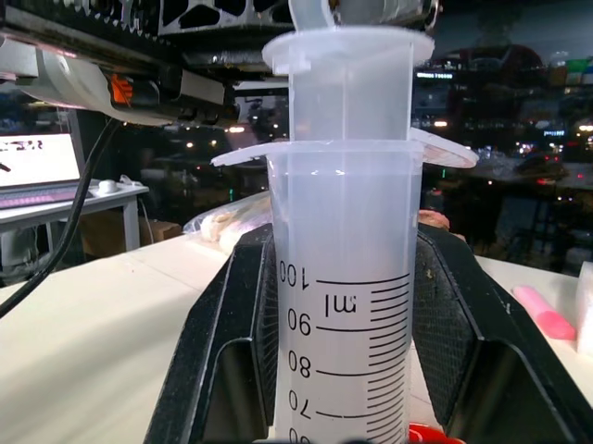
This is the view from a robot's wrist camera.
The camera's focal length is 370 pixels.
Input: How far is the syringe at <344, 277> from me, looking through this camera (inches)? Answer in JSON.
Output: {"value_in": 2.9}
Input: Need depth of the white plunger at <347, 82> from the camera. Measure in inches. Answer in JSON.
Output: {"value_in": 2.8}
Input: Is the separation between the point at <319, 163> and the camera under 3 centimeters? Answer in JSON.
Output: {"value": false}
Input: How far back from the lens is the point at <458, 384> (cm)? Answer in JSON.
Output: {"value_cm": 6.3}
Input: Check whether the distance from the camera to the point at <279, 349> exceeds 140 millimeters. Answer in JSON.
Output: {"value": false}
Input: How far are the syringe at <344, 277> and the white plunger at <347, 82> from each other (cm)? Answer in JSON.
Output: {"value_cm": 3.8}
